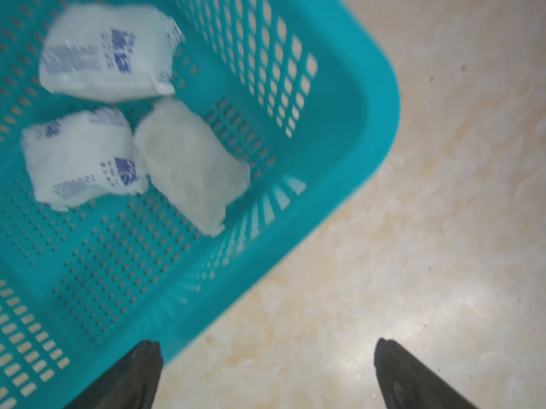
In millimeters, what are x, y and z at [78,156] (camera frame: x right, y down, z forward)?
(-151, -35, 168)

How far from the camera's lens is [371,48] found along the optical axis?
0.10 meters

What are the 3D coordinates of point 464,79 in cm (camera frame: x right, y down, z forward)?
(14.2, -8.7, 18.5)

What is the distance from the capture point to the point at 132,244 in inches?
8.06

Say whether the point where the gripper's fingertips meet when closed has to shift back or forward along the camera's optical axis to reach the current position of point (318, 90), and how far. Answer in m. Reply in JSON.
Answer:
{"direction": "forward", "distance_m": 0.032}

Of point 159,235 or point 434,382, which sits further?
point 159,235

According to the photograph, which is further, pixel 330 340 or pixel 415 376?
pixel 330 340

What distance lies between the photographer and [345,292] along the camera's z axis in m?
0.20

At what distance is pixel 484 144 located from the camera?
0.611 feet

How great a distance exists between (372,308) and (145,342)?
179 mm

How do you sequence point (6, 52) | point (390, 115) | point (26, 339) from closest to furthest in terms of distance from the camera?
point (390, 115) < point (6, 52) < point (26, 339)

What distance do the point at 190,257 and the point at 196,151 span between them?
0.295 ft

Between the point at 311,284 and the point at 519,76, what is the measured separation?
21.1 cm

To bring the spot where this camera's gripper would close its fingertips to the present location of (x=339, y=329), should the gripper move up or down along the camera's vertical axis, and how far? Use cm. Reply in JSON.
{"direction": "down", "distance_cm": 4.8}

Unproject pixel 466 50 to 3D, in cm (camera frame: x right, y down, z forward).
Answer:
(14.1, -10.7, 18.4)

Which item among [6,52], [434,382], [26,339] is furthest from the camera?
[26,339]

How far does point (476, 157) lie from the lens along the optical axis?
187mm

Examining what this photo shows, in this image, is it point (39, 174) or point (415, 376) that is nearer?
point (415, 376)

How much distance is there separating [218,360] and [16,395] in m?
0.16

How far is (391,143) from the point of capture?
0.332 feet

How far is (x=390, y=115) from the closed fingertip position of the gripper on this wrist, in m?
0.10

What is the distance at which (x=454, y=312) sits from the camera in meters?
0.19

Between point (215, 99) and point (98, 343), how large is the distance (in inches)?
9.67

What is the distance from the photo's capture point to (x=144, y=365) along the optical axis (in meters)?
0.07

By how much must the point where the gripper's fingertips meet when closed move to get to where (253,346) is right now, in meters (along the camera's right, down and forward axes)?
(-0.012, 0.069, 0.112)

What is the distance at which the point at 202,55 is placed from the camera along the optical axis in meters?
0.19

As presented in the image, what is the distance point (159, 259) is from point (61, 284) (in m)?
0.11
